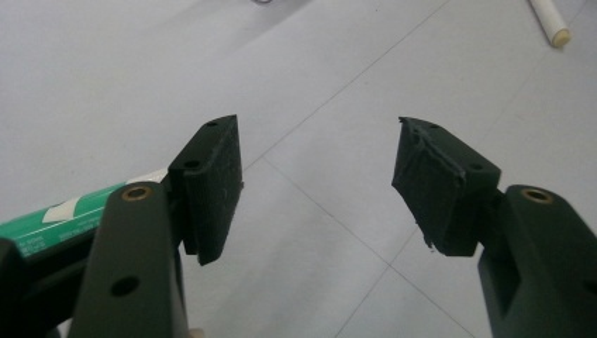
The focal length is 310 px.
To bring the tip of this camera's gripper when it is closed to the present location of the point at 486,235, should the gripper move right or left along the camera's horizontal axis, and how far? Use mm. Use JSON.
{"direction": "right", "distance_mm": 44}

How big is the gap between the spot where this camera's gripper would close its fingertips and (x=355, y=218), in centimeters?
7.1

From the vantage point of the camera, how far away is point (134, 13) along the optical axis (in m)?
0.247

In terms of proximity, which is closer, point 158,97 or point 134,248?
point 134,248

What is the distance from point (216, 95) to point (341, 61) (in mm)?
95

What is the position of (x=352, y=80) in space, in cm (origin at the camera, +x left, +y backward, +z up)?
(-3.8, -21.7, 6.3)

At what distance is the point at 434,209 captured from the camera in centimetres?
9.0

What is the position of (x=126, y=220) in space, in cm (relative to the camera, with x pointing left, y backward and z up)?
(3.8, -6.8, -1.1)

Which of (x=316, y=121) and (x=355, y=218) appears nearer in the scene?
(x=355, y=218)

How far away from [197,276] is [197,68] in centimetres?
14.5

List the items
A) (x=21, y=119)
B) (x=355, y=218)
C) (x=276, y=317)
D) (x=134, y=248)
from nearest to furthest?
(x=134, y=248) → (x=276, y=317) → (x=355, y=218) → (x=21, y=119)

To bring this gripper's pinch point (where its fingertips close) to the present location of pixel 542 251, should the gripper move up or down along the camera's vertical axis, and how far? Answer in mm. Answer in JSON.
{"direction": "down", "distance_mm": 21}

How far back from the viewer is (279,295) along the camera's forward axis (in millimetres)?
144

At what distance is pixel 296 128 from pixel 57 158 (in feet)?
0.463

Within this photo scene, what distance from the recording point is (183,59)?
0.221 meters

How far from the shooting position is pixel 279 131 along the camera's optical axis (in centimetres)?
19.2

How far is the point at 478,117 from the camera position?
0.204m

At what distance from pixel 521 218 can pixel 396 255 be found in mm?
94

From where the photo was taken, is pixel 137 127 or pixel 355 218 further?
pixel 137 127

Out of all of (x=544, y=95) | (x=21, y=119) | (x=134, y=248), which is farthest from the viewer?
(x=544, y=95)

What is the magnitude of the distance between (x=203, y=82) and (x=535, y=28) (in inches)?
10.94

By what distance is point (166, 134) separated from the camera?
0.187 m

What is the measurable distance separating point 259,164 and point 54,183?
11.3cm

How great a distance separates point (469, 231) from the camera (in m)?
0.083

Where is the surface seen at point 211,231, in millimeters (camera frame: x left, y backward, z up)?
(24, -84, -17)

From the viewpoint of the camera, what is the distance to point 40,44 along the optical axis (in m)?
0.223

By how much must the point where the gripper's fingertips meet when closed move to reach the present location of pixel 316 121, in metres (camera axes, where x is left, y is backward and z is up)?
(-0.007, -0.090, 0.026)
